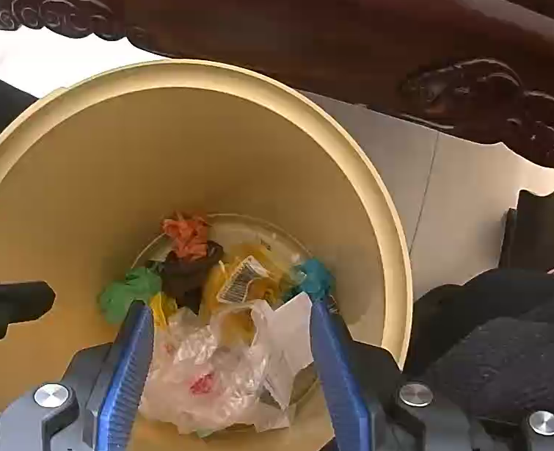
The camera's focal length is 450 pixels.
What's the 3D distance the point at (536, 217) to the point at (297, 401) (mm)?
296 mm
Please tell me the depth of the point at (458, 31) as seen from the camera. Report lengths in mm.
186 mm
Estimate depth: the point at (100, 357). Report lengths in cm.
9.3 cm
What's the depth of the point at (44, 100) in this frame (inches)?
10.3 in
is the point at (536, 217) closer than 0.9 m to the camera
yep
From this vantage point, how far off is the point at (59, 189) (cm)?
31.8 cm
